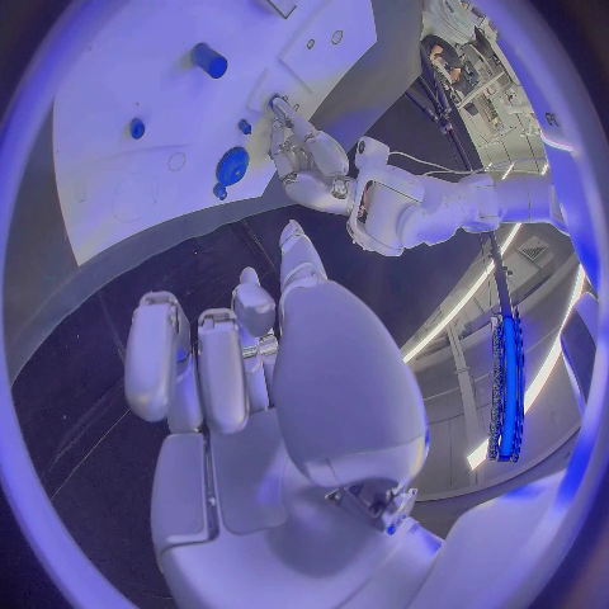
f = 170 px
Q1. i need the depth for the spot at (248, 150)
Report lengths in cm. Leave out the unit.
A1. 24.0

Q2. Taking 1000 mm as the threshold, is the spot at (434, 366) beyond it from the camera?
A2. Yes

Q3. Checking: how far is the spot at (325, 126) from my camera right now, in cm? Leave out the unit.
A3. 33.2

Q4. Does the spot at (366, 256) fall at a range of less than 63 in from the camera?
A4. Yes

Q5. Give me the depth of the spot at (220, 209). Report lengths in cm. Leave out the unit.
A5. 31.8

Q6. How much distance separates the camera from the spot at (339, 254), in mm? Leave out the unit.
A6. 1036

